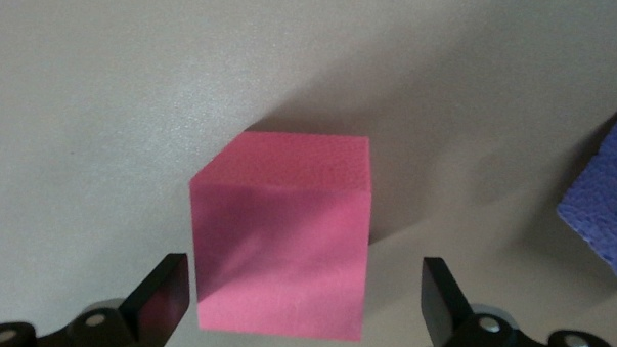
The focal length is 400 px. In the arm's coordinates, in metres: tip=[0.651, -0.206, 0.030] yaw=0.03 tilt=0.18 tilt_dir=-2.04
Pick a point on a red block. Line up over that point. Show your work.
Red block: pixel (281, 233)
Spot straight below the gripper: (305, 277)
Offset right in the image ≈ -0.003 m
Offset up in the image ≈ 0.034 m
Image right, in the arm's axes = (cos(yaw), sin(yaw)) = (cos(0.03), sin(0.03)) = (1.000, 0.030)
Image up, in the arm's axes = (-sin(yaw), cos(yaw)) = (-0.030, 1.000)
Move = offset right × image right + offset up × image up = -0.003 × (1.000, 0.030) + 0.034 × (-0.030, 1.000) = (-0.004, 0.034) m
Target = tip + move = (0.651, -0.206) + (-0.004, 0.034) = (0.647, -0.172) m
Length of the move = √((-0.004)² + 0.034²) = 0.034 m
Lined up already (within 0.02 m)? 0.034 ≥ 0.02, so no
